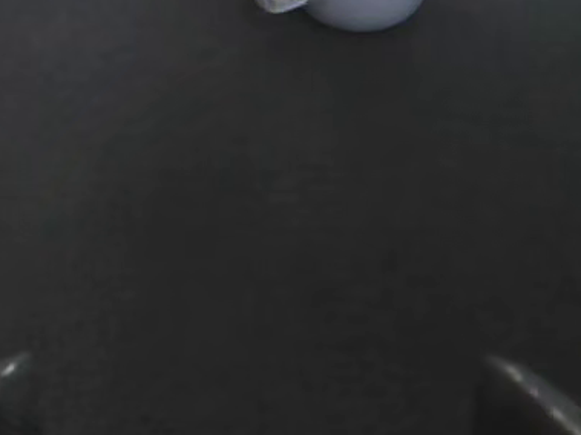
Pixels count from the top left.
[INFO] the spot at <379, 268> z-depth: 13.9 inches.
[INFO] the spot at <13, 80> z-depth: 17.2 inches.
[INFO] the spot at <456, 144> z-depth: 16.3 inches.
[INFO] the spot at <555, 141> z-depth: 16.4 inches.
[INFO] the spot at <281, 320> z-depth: 13.1 inches.
